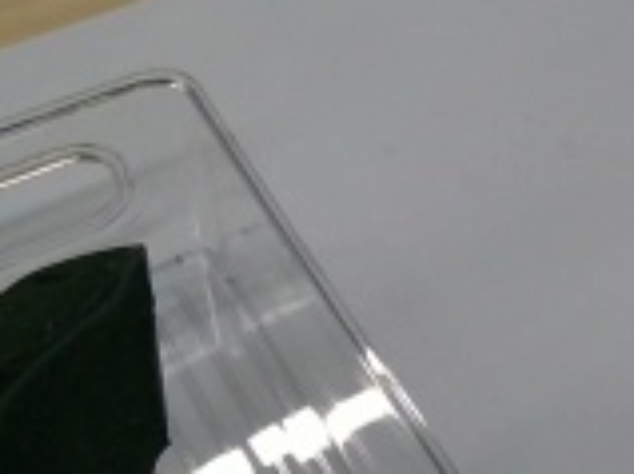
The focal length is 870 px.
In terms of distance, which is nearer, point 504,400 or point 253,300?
point 504,400

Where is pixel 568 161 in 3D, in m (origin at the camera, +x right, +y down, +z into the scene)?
(0.089, -0.027, 0.300)

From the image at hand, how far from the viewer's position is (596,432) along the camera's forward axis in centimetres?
24.1

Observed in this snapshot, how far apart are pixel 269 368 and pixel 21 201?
0.099 m

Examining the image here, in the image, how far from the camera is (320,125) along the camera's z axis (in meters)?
0.312

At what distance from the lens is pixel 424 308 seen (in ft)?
0.878

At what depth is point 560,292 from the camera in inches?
10.60

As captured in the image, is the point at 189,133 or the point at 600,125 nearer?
the point at 189,133

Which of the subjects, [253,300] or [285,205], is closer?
[253,300]

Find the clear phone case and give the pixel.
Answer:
(297, 408)

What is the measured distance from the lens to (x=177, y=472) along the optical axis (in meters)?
0.240

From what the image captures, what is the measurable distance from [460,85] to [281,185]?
0.079 m

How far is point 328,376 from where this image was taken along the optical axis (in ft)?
0.840

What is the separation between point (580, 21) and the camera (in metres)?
0.341

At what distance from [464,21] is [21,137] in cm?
18.6

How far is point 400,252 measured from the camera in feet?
0.919

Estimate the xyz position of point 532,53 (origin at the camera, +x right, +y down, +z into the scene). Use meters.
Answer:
(0.084, -0.071, 0.331)

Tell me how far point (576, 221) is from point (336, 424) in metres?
0.108
